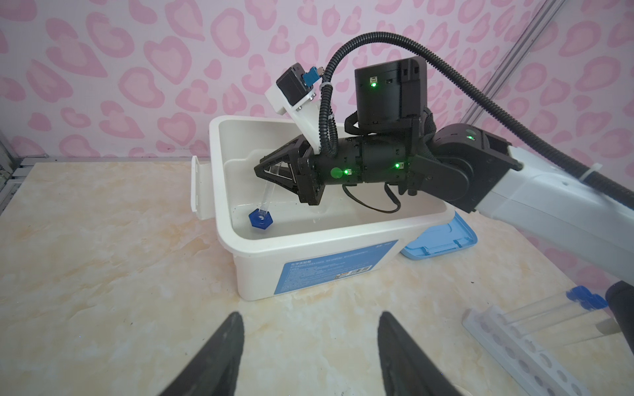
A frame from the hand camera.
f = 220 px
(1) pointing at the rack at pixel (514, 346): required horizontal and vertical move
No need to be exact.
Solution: 0.32 m right / 0.26 m down
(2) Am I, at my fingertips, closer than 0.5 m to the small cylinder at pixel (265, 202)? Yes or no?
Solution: yes
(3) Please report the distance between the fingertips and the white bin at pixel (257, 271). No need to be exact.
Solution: 0.17 m
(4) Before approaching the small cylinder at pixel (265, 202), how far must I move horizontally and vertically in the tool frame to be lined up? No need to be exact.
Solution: 0.07 m left / 0.10 m down
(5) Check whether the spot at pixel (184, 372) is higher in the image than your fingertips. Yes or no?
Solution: no
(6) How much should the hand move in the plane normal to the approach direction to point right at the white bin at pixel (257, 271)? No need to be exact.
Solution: 0.06 m left / 0.10 m down
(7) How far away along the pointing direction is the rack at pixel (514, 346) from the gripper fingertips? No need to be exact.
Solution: 0.15 m
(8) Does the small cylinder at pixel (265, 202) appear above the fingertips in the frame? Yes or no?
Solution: yes
